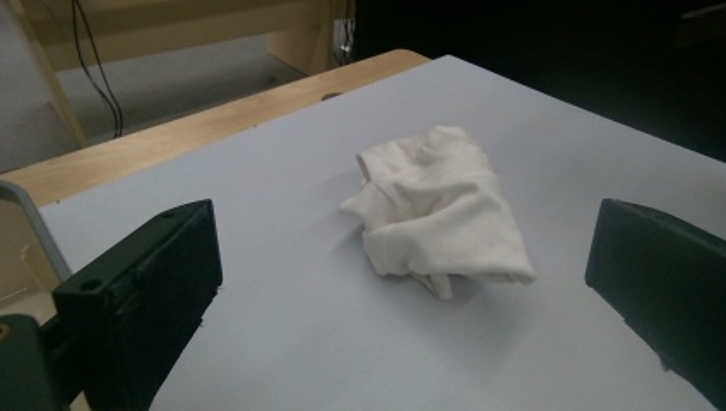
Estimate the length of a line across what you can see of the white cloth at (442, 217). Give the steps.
Real span ≈ 10.6 cm
Edge pixels: (365, 249), (502, 194)
Span in pixels = √((502 - 365)² + (249 - 194)²) = 148 px
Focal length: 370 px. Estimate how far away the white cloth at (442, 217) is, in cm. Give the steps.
Depth = focal length · real span / span in pixels = 370 · 10.6 / 148 = 26.5 cm
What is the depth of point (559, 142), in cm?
46.6
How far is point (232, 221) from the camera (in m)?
0.325
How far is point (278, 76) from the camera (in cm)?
210.4
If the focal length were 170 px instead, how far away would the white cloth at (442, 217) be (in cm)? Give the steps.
Depth = focal length · real span / span in pixels = 170 · 10.6 / 148 = 12.2 cm
